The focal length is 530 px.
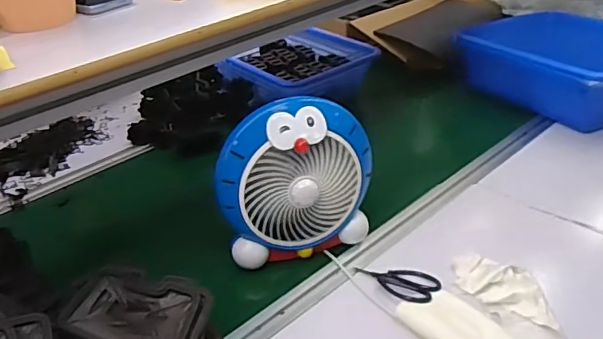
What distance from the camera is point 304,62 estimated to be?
1.29 m

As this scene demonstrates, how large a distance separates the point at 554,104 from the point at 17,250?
3.347 feet

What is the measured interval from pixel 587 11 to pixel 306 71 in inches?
39.06

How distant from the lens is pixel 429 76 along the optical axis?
1503 mm

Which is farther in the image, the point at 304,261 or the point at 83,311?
the point at 304,261

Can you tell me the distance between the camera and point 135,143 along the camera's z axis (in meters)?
1.12

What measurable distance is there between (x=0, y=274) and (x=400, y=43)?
1.16m

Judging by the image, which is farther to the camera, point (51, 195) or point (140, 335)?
point (51, 195)

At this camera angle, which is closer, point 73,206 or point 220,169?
point 220,169

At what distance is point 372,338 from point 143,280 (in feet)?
2.56

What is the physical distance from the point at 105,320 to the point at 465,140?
4.035 ft

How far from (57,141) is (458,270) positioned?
2.719ft

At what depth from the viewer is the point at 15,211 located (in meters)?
0.90

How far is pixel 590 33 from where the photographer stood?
129.6 cm

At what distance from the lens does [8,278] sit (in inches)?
24.89

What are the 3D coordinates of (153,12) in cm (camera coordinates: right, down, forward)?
(-21.7, -22.8, 73.7)

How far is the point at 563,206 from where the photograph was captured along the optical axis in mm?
1363

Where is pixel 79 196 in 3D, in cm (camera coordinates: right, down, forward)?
(-43.4, 5.4, 97.7)

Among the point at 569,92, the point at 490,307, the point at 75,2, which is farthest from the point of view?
the point at 569,92

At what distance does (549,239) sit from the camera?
1286 millimetres

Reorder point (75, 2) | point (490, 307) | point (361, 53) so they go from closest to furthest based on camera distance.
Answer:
1. point (75, 2)
2. point (490, 307)
3. point (361, 53)

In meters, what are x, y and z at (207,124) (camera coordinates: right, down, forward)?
(-0.216, -0.101, 1.174)

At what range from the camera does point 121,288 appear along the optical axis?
637 mm
